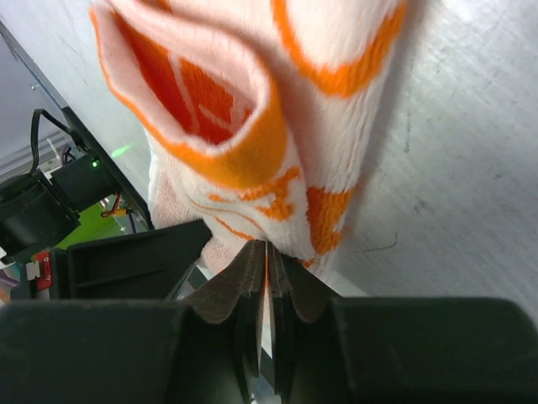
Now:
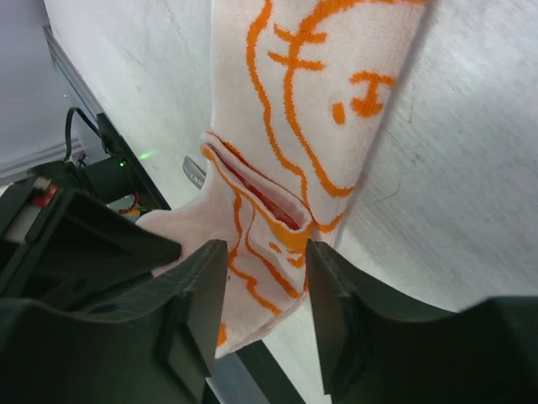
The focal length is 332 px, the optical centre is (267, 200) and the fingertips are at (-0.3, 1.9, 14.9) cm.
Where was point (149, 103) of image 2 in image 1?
[98, 98]
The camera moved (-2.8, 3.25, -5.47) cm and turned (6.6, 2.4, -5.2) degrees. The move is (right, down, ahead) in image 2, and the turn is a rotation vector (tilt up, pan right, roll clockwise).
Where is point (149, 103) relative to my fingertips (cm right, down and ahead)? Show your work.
Match in image 1: (98, 98)
Lens distortion: small
Corrected for the turn = (98, 98) rotated by (-6.6, -2.4, 5.2) degrees = (94, 122)
Parallax in x = 94 - 149 = -55 px
Pixels from centre = 94 - 267 = -173 px
Depth = (focal length * move right - pixels from centre * move ahead) / parallax = (332 * (-2.8) - (-173) * (-5.47)) / (-55) = (-929.6 - 946.31) / (-55) = -1875.91 / (-55) = 34.1 cm
Right of the camera ~ -12.3 cm
Down from the camera ~ -10.1 cm
From the fingertips = (right, down, depth) - fingertips = (-12.3, -10.1, 34.1) - (-0.3, 1.9, 14.9) = (-12.0, -12.0, 19.2) cm
Between the fingers? no
